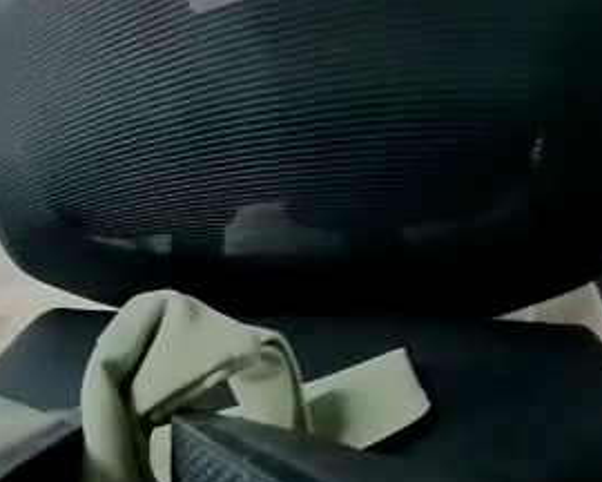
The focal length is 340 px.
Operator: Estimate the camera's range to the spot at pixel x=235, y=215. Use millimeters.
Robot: Approximately 213 mm.
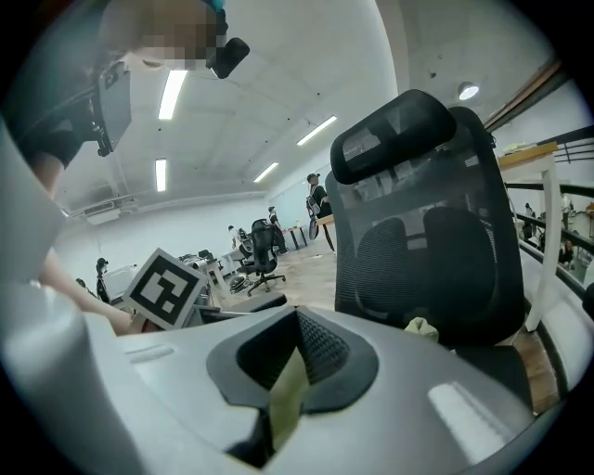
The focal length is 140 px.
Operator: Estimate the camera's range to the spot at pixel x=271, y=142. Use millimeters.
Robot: Approximately 4095 mm.
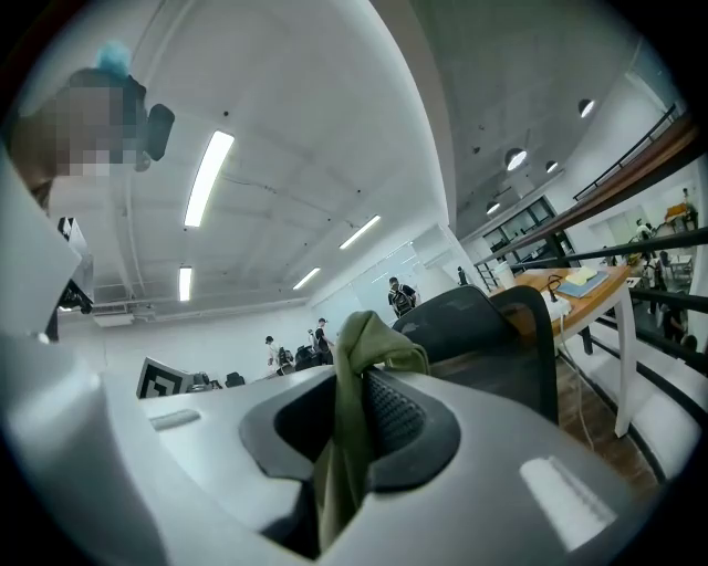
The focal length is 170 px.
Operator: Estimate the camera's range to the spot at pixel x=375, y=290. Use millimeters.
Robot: Approximately 4966 mm.
